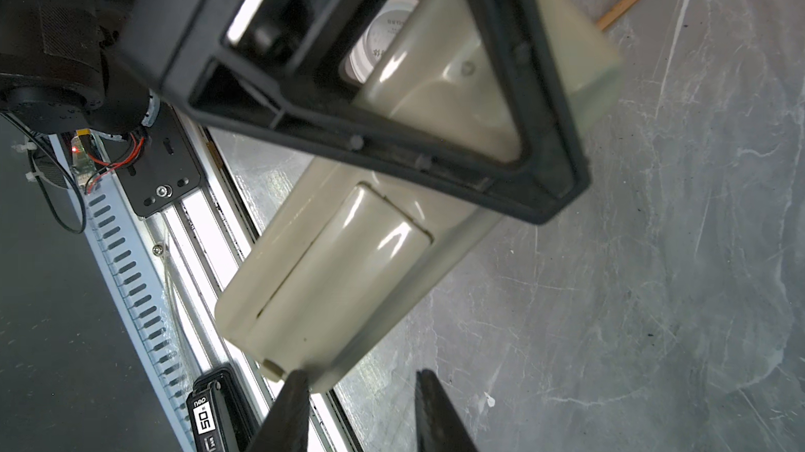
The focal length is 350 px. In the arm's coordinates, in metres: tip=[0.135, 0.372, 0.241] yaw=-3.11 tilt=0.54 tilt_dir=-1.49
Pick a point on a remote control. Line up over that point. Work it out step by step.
Remote control: pixel (345, 266)
Where the gripper would land: (365, 367)
Gap right in the image ≈ -0.005 m
Gap up in the image ≈ 0.031 m
Image right, in the arm's axes = (cos(yaw), sin(yaw)) = (cos(-3.11), sin(-3.11)) = (-1.000, -0.032)
Image up, in the arm's axes = (-sin(yaw), cos(yaw)) = (0.032, -1.000)
Move = gap right * image right + gap up * image up = -0.005 * (-1.000, -0.032) + 0.031 * (0.032, -1.000) = (0.006, -0.031) m
Goal = tip + move = (0.135, 0.372) + (0.006, -0.031) = (0.141, 0.341) m
Distance to move = sqrt(0.006^2 + (-0.031)^2) = 0.032 m
Lined up before moving (within 0.02 m)? 0.032 >= 0.02, so no
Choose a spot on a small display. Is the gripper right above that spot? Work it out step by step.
Small display: pixel (212, 425)
Where the gripper would land: (365, 367)
Gap right in the image ≈ -0.127 m
Gap up in the image ≈ -0.109 m
Image right, in the arm's axes = (cos(yaw), sin(yaw)) = (cos(-3.11), sin(-3.11)) = (-1.000, -0.032)
Image up, in the arm's axes = (-sin(yaw), cos(yaw)) = (0.032, -1.000)
Move = gap right * image right + gap up * image up = -0.127 * (-1.000, -0.032) + (-0.109) * (0.032, -1.000) = (0.124, 0.113) m
Goal = tip + move = (0.135, 0.372) + (0.124, 0.113) = (0.259, 0.485) m
Distance to move = sqrt(0.124^2 + 0.113^2) = 0.168 m
Lined up (within 0.02 m)? 0.168 >= 0.02, so no
